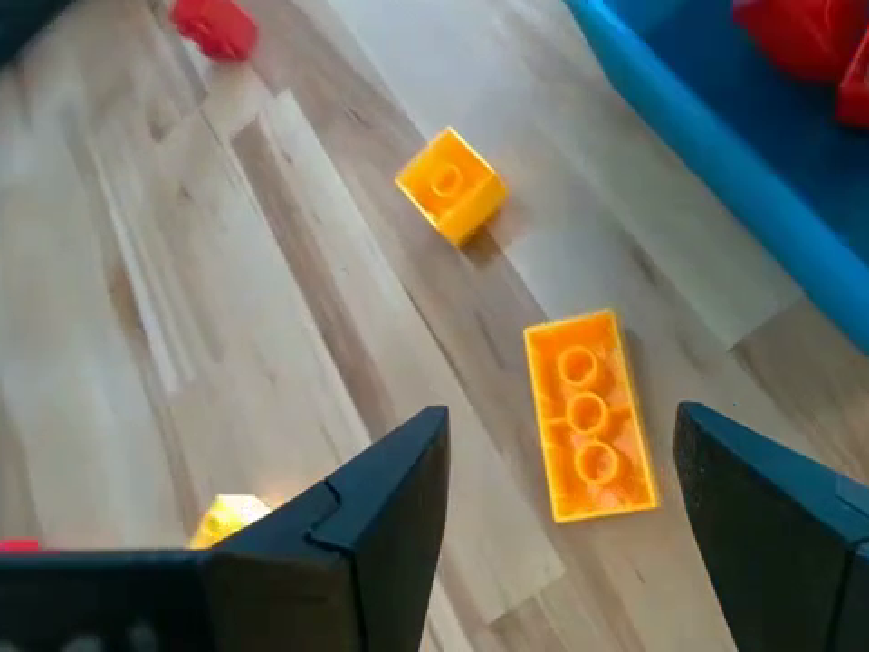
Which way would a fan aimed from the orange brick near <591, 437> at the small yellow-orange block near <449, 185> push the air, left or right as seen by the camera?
left
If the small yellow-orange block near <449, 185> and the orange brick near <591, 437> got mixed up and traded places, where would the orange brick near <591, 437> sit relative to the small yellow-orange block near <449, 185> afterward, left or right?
left
